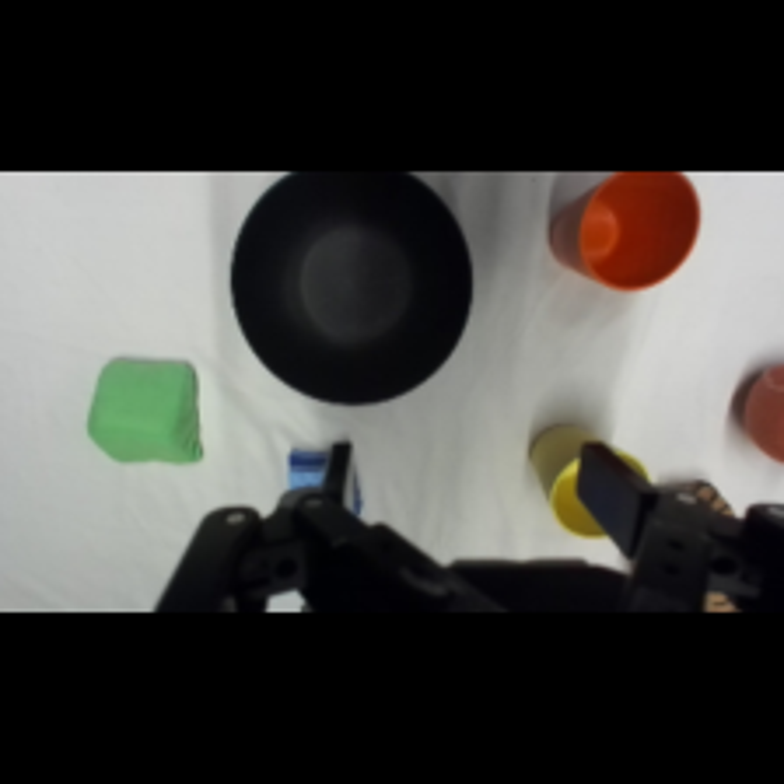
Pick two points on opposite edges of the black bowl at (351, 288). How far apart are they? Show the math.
Physical span ≈ 17.0 cm
Opposite edges: (236, 288), (470, 288)
Span in pixels = 470 − 236 = 234 px
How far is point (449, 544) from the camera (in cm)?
44.3
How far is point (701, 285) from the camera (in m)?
0.369
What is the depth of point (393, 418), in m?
0.401
